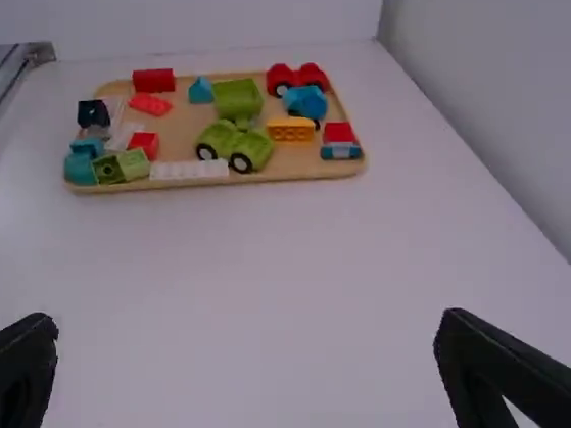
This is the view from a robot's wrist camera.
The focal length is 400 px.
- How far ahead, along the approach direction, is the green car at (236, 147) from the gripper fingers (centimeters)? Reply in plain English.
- To be level with the green car at (236, 147), the gripper must still advance 39.4cm.
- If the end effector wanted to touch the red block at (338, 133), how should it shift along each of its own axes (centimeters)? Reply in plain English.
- In the gripper's own frame, the offset from the fingertips to the red block at (338, 133) is 11.7cm right, 9.0cm down and 42.5cm forward.
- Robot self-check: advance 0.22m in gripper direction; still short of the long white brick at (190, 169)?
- Yes
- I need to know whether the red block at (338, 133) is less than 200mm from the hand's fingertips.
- No
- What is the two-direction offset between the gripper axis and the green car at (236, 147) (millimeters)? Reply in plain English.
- Aligning the claw with the green car at (236, 147) in gripper coordinates takes 14mm left and 98mm down.
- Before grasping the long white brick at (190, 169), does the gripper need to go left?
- Yes
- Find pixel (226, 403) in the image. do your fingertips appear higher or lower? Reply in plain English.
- The fingertips are higher in the image.
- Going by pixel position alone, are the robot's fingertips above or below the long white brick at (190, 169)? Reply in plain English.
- In the picture, the robot's fingertips are below the long white brick at (190, 169).
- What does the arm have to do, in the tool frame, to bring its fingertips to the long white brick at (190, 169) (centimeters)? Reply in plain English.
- Using the gripper's own axes, the move from the fingertips to the long white brick at (190, 169) is 6.9cm left, 12.1cm down and 38.1cm forward.
